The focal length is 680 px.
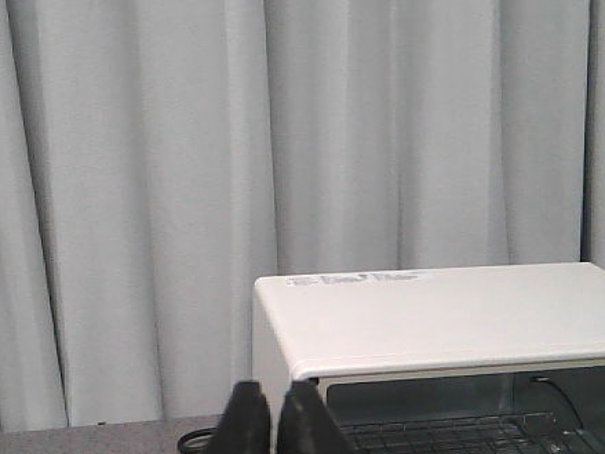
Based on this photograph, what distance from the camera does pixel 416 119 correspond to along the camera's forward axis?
30.08 inches

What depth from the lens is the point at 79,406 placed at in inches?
29.70

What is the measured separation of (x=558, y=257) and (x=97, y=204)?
1.807 ft

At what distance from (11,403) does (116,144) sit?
0.32m

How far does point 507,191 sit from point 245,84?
336 mm

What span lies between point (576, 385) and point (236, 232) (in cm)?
36.5

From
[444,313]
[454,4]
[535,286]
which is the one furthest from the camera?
[454,4]

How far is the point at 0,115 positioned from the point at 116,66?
0.399 ft

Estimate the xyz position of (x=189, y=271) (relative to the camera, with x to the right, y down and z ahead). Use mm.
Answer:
(-127, 49, 755)

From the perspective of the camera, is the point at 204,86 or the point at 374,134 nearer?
the point at 204,86

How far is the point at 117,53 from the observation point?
673mm

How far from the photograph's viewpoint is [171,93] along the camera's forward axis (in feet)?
2.30

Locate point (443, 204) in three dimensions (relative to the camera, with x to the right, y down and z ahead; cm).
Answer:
(16.1, -2.5, 78.7)

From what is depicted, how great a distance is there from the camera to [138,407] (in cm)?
77.1

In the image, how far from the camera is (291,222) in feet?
2.55

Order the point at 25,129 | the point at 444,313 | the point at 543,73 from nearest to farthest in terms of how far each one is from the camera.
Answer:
the point at 444,313 < the point at 25,129 < the point at 543,73

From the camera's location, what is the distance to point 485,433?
70.5 cm

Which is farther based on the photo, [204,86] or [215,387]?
[215,387]

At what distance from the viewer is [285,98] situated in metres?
0.74

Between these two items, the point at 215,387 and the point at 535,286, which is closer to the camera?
the point at 535,286

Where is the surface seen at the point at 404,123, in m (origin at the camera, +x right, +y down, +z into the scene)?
(0.114, -0.116, 0.770)

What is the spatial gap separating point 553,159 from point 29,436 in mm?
673

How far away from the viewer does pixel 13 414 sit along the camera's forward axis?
2.462ft
